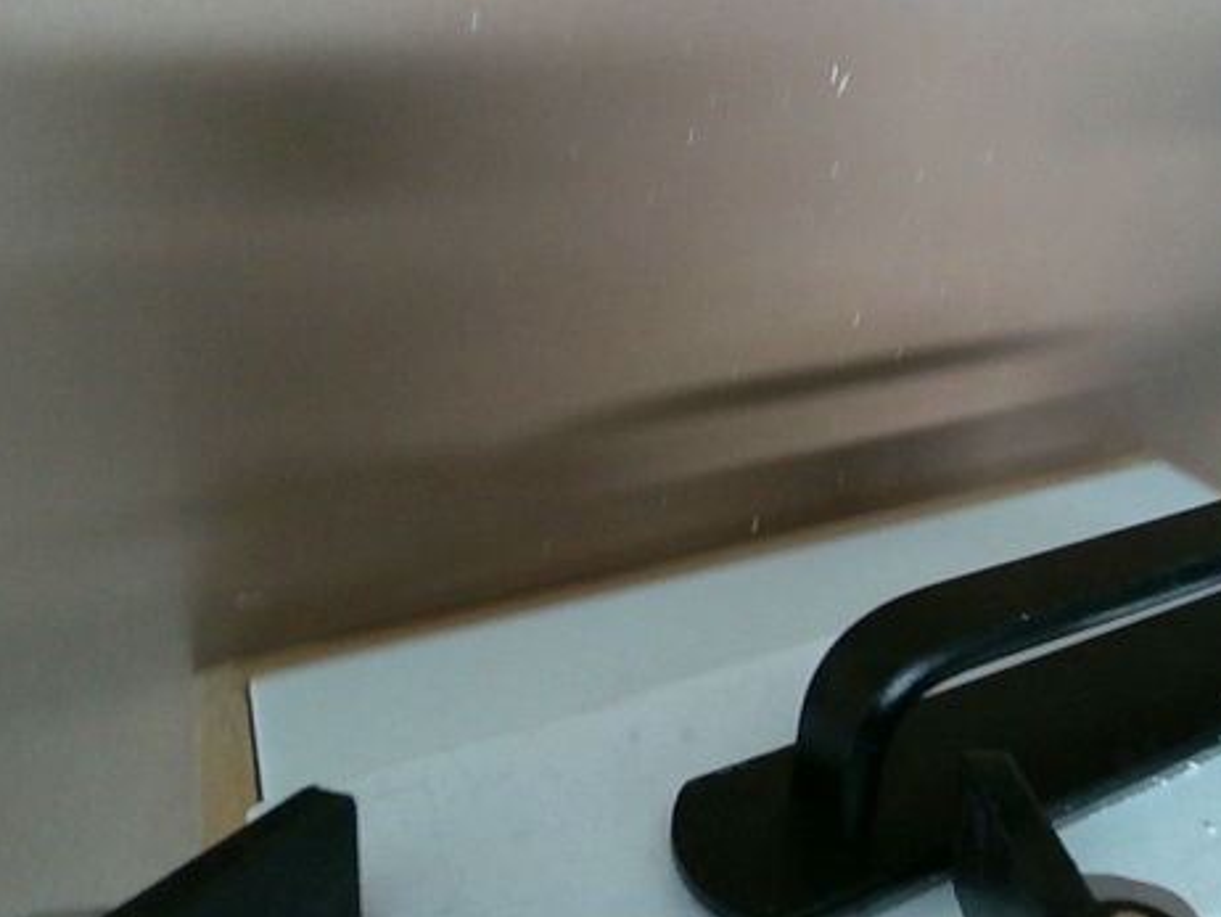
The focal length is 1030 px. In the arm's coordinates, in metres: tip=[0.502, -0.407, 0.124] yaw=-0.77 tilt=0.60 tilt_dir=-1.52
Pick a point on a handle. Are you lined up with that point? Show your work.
Handle: at (947, 630)
Spot straight below the gripper: (450, 421)
Error right in the picture ≈ 0.046 m
Error up in the picture ≈ 0.021 m, ignoring height (the point only appears below the landing spot because of the viewpoint)
Picture right, in the arm's axes = (cos(yaw), sin(yaw)) = (cos(-0.77), sin(-0.77)) = (0.718, -0.696)
Picture up, in the arm's axes = (-sin(yaw), cos(yaw)) = (0.696, 0.718)
Move = error right * picture right + error up * picture up = 0.046 * (0.718, -0.696) + 0.021 * (0.696, 0.718) = (0.048, -0.017) m
Target = tip + move = (0.502, -0.407) + (0.048, -0.017) = (0.550, -0.424) m
Length of the move = sqrt(0.048^2 + (-0.017)^2) = 0.051 m
Lined up (within 0.02 m)? 0.051 >= 0.02, so no
